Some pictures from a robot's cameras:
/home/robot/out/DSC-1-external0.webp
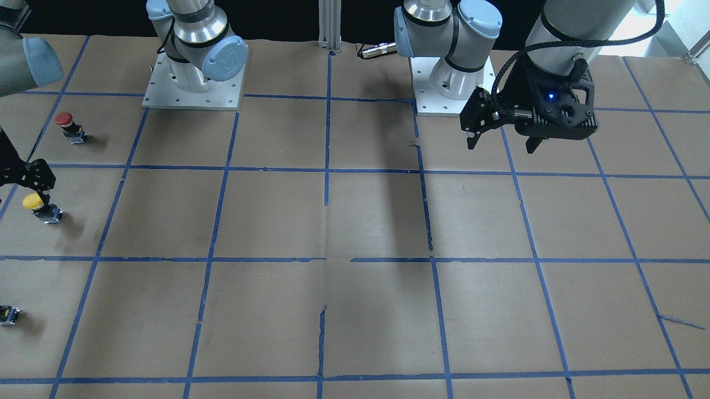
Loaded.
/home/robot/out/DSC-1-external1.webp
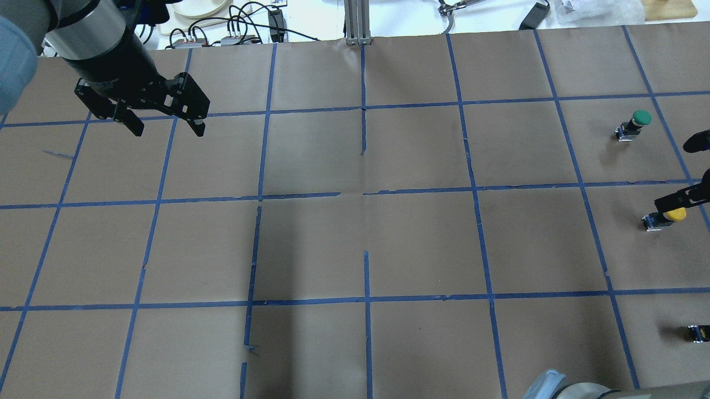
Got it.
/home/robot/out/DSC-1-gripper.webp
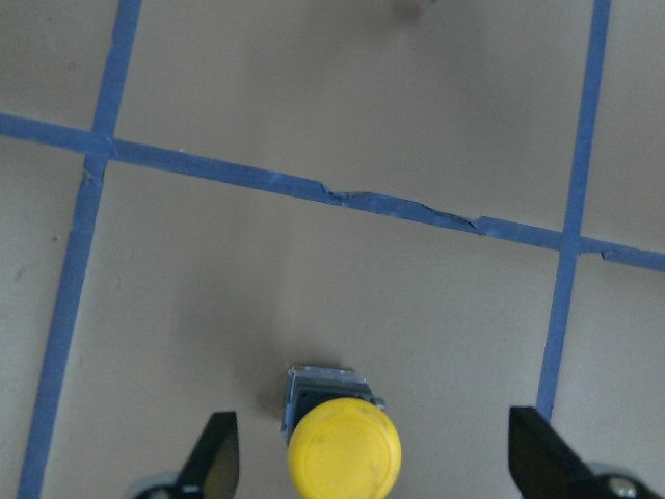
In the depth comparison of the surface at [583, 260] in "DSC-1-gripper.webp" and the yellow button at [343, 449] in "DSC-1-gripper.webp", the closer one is the yellow button at [343, 449] in "DSC-1-gripper.webp".
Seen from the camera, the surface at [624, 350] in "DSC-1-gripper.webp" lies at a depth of 26 cm.
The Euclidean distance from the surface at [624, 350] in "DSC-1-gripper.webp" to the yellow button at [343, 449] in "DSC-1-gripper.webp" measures 18 cm.
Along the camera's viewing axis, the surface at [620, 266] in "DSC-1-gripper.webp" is 26 cm out.
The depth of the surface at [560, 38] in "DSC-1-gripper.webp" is 25 cm.
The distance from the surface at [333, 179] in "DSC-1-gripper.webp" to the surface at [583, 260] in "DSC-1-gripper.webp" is 14 cm.
